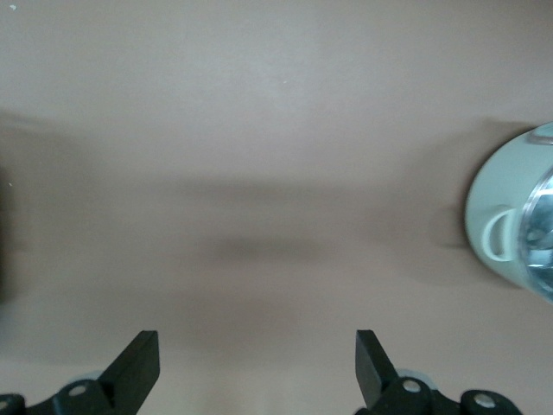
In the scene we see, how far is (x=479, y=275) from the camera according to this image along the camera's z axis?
564mm

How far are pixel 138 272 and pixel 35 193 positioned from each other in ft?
0.641

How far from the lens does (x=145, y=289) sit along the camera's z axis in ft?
1.806

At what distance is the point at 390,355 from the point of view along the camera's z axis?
23.44 inches

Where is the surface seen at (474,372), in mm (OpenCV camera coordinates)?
(359, 296, 610)

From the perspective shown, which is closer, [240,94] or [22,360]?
[240,94]

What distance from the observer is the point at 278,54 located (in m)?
0.470

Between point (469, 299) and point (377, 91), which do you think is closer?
point (377, 91)

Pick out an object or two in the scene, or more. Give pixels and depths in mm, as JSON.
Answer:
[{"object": "pot", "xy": [505, 215], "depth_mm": 418}]

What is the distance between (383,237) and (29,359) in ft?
2.097

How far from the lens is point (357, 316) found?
0.575m

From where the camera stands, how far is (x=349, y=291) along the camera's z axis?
564mm

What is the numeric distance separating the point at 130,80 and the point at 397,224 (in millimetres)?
455

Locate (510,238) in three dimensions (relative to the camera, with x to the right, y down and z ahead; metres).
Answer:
(0.290, 0.034, 0.417)

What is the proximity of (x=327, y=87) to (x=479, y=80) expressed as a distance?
22.5 cm

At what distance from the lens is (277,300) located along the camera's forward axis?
1.846 feet

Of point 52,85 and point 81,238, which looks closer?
point 52,85

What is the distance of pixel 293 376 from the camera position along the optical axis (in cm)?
60.0
